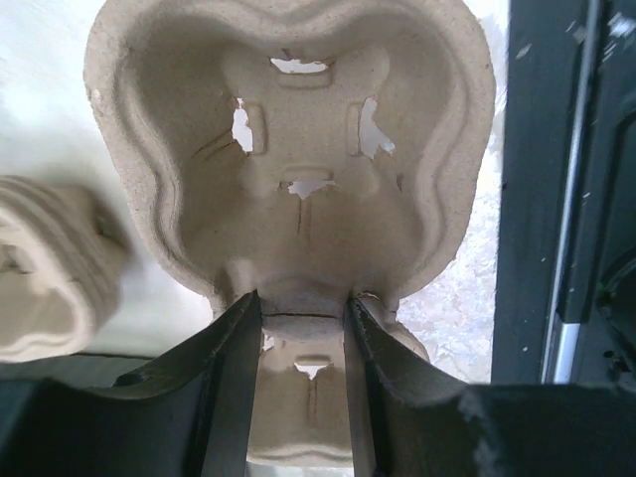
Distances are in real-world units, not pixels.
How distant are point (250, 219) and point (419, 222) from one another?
6.5 centimetres

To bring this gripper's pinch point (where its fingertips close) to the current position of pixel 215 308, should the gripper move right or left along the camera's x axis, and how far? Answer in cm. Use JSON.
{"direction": "left", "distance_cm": 3.2}

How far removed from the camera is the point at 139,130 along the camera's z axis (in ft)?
0.35

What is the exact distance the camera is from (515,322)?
0.26 m

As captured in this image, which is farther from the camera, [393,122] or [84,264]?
[84,264]

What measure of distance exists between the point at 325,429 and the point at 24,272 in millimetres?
224

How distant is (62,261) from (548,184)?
0.27 meters

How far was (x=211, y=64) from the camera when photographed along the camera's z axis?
0.12m

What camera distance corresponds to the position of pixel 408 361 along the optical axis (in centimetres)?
8.6

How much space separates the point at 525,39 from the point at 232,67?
145 millimetres

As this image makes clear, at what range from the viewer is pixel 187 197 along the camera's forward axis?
0.12m

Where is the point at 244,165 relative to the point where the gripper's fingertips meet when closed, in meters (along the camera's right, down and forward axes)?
(-0.023, -0.055, 0.005)

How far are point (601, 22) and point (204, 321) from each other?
0.30 m

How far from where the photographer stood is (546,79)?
0.19 m

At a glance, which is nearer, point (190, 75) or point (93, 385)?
point (190, 75)

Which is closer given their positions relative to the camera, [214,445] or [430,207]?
[214,445]

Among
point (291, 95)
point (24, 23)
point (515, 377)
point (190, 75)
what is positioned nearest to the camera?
point (190, 75)

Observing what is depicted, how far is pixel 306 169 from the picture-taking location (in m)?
0.15

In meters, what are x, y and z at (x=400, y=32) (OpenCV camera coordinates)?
(0.019, -0.052, 0.096)

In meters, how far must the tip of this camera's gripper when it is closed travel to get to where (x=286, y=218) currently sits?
0.03

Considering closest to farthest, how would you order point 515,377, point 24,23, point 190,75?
point 190,75 < point 24,23 < point 515,377

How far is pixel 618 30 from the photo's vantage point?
0.17 metres

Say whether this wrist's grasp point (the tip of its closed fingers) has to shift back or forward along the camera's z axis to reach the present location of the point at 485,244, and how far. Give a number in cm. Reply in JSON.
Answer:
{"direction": "forward", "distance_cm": 8.8}

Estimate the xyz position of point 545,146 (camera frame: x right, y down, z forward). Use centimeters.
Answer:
(11.8, -5.1, 20.5)

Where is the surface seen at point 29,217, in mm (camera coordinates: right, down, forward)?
(-149, -12, 193)

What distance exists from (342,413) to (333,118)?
0.471ft

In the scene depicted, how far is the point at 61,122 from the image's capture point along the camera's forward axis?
0.778 feet
